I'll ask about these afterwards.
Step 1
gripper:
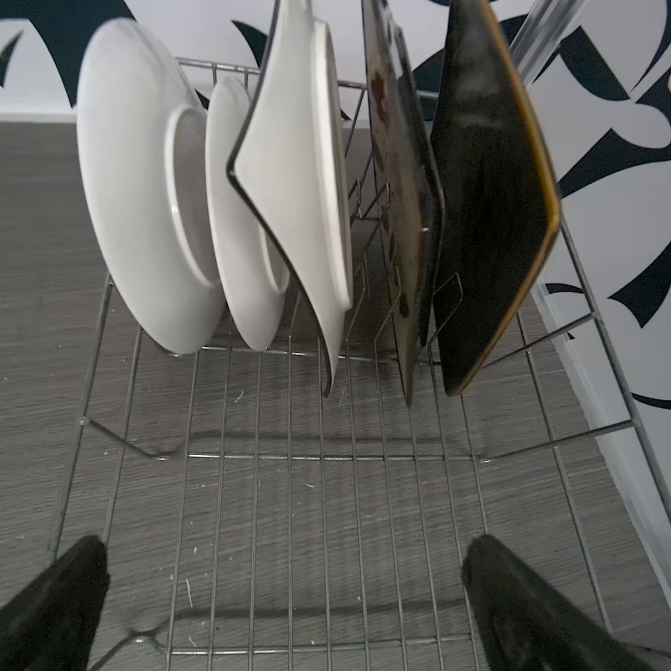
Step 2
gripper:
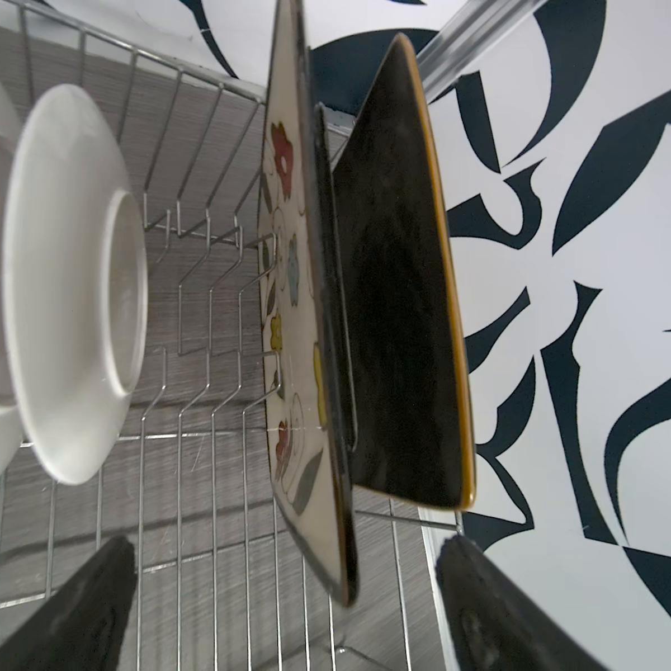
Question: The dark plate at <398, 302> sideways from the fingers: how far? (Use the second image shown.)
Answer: Right: 55 mm.

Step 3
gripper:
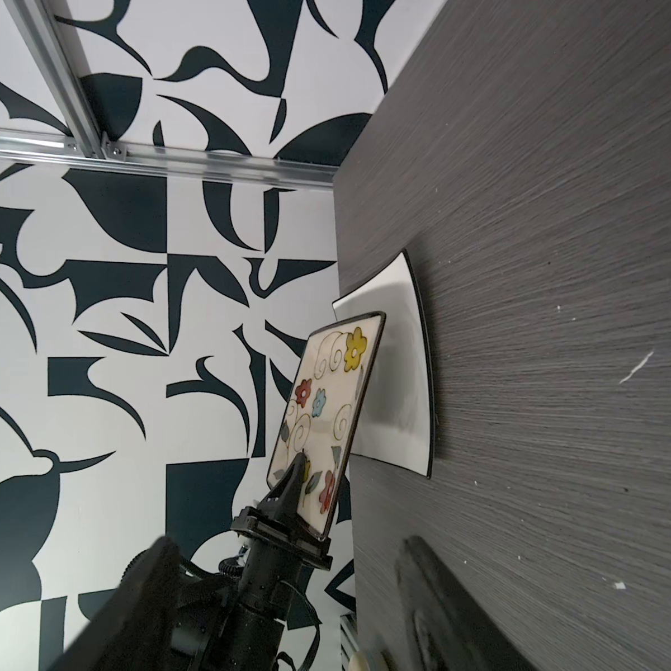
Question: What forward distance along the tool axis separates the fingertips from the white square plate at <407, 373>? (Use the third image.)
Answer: 284 mm.

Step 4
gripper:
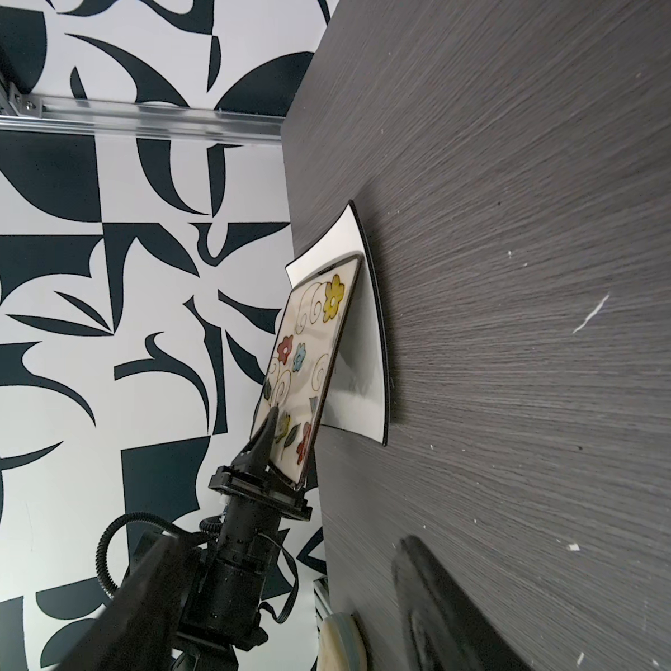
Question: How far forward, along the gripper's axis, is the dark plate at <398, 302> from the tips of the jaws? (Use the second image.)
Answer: 109 mm.

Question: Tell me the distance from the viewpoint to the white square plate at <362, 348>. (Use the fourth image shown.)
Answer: 377 mm.

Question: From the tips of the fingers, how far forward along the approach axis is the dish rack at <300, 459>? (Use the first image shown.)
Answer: 171 mm.

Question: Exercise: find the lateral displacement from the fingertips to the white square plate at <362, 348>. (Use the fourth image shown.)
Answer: Right: 76 mm.

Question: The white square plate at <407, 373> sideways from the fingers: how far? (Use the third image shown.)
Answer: Right: 130 mm.

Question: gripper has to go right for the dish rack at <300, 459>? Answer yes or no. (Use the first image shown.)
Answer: Yes.

